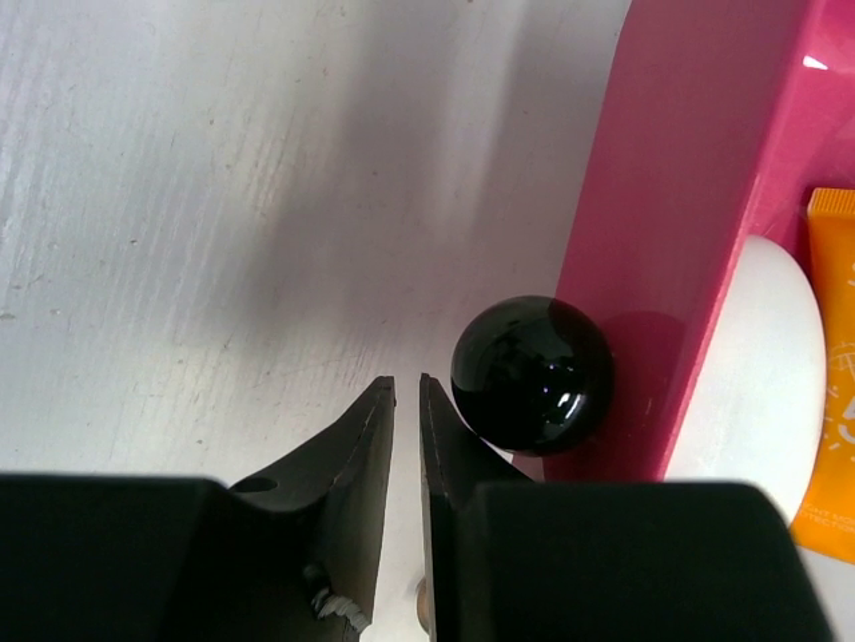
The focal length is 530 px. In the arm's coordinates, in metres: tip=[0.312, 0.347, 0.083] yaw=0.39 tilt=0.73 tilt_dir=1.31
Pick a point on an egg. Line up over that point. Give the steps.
Egg: at (752, 424)
Where the gripper would land: (336, 326)
Error right in the picture ≈ 0.041 m
Error up in the picture ≈ 0.013 m (measured parallel to the ground, though from here the point appears below the landing spot)
Picture right, in the arm's axes = (cos(yaw), sin(yaw)) = (cos(0.39), sin(0.39)) = (0.925, 0.380)
Picture up, in the arm's axes = (-sin(yaw), cos(yaw)) = (-0.380, 0.925)
Move = error right × picture right + error up × picture up = 0.041 × (0.925, 0.380) + 0.013 × (-0.380, 0.925) = (0.033, 0.028) m
Target = tip + move = (0.312, 0.347) + (0.033, 0.028) = (0.345, 0.375) m
Distance to move = √(0.033² + 0.028²) = 0.043 m
Lined up already (within 0.02 m)? 0.043 ≥ 0.02, so no
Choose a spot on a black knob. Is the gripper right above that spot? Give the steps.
Black knob: at (532, 368)
Where the gripper would land: (336, 326)
Error right in the picture ≈ -0.002 m
Error up in the picture ≈ 0.028 m (measured parallel to the ground, though from here the point appears below the landing spot)
Picture right, in the arm's axes = (cos(yaw), sin(yaw)) = (cos(0.39), sin(0.39)) = (0.925, 0.380)
Picture up, in the arm's axes = (-sin(yaw), cos(yaw)) = (-0.380, 0.925)
Move = error right × picture right + error up × picture up = -0.002 × (0.925, 0.380) + 0.028 × (-0.380, 0.925) = (-0.012, 0.025) m
Target = tip + move = (0.312, 0.347) + (-0.012, 0.025) = (0.300, 0.372) m
Distance to move = √((-0.012)² + 0.025²) = 0.028 m
Lined up (within 0.02 m)? 0.028 ≥ 0.02, so no
